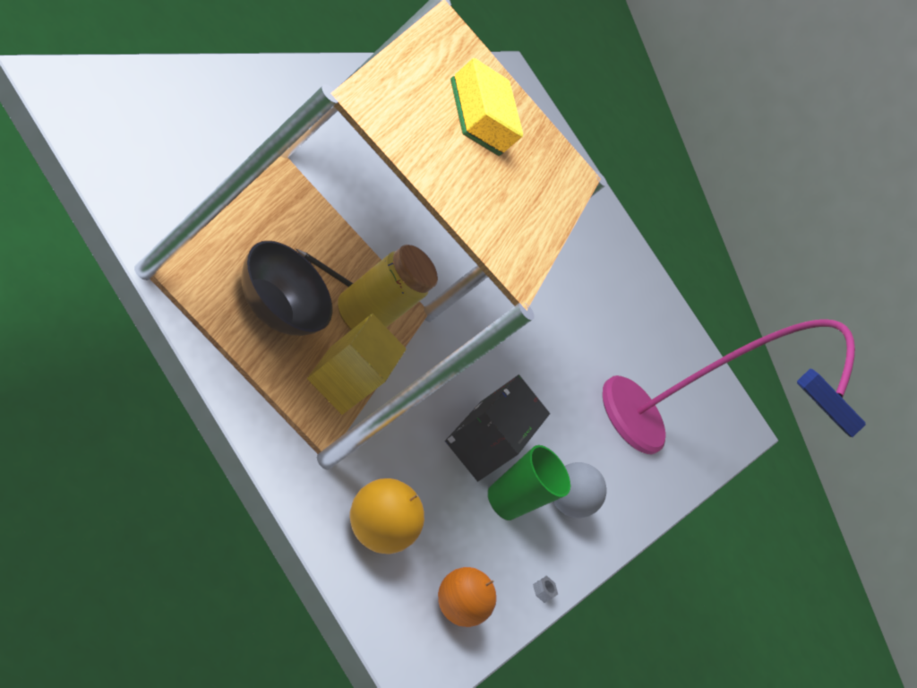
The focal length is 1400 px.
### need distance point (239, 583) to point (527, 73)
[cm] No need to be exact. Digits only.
104

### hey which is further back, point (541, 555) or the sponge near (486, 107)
point (541, 555)

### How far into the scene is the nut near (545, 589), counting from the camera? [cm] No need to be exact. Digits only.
162

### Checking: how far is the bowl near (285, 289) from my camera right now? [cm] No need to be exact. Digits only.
157

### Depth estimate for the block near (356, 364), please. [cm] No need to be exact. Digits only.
150

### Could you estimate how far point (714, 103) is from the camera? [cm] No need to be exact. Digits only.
540

